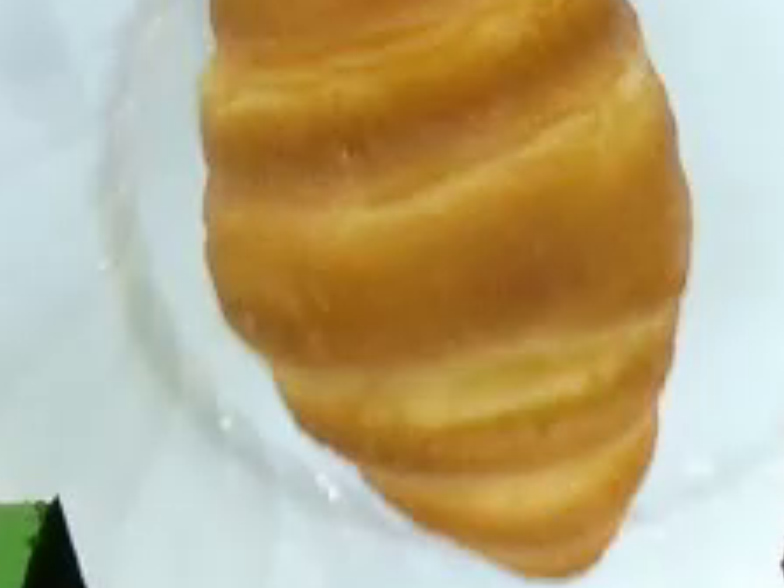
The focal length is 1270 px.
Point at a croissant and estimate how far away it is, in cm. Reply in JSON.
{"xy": [442, 145], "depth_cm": 15.6}
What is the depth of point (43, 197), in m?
0.189
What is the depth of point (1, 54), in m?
0.180
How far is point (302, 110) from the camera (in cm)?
16.0
